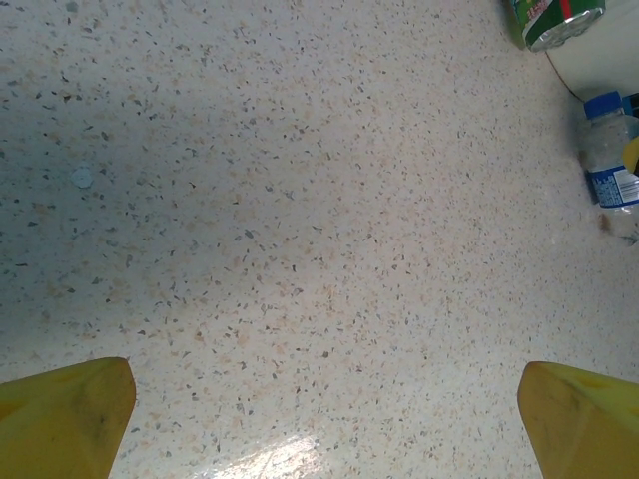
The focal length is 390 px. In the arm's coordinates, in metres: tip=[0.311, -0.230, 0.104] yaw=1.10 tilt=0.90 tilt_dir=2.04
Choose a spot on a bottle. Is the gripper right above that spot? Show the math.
Bottle: pixel (613, 129)
Where the gripper would land: (199, 354)
Gap right in the picture ≈ 0.391 m
Gap up in the picture ≈ 0.206 m
Picture right, in the arm's axes = (cos(yaw), sin(yaw)) = (cos(1.10), sin(1.10)) = (0.454, 0.891)
Picture up, in the arm's axes = (-sin(yaw), cos(yaw)) = (-0.891, 0.454)
Move = gap right · picture right + gap up · picture up = 0.391 · (0.454, 0.891) + 0.206 · (-0.891, 0.454) = (-0.006, 0.442) m
Goal = tip + move = (0.311, -0.230) + (-0.006, 0.442) = (0.305, 0.212) m
Distance to move = √((-0.006)² + 0.442²) = 0.442 m
Lined up (within 0.02 m)? 0.442 ≥ 0.02, so no
